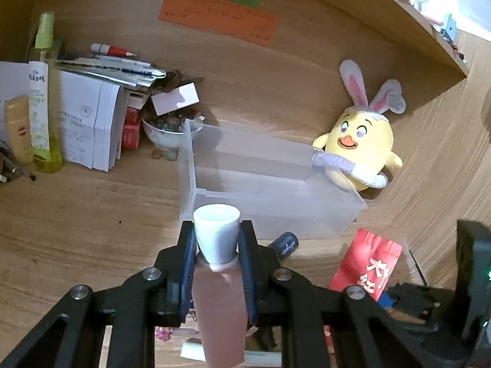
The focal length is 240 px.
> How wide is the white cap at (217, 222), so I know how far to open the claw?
about 1.9 cm
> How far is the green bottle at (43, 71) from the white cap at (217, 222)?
about 26.7 cm
